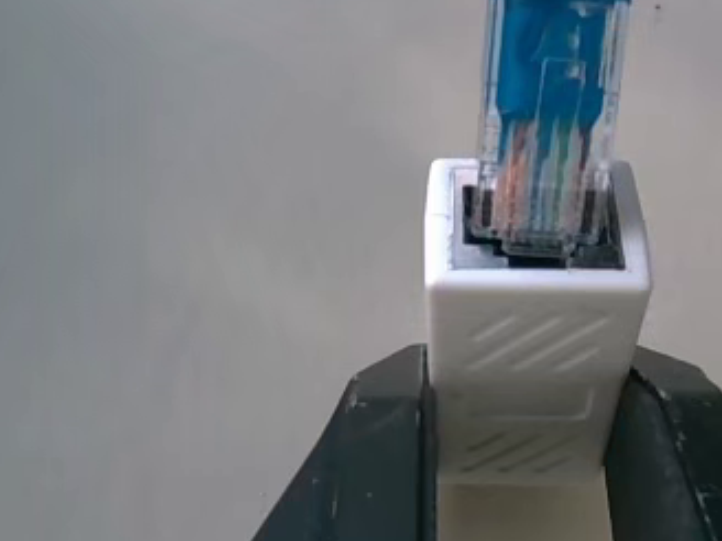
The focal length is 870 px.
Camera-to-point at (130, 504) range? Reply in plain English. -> 0.107 m, roughly.
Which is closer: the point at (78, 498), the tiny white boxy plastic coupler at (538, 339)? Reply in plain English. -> I'd say the tiny white boxy plastic coupler at (538, 339).
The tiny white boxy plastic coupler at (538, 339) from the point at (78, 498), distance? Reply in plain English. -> Close to 0.061 m.
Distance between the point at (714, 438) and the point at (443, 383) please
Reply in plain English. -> 0.026 m
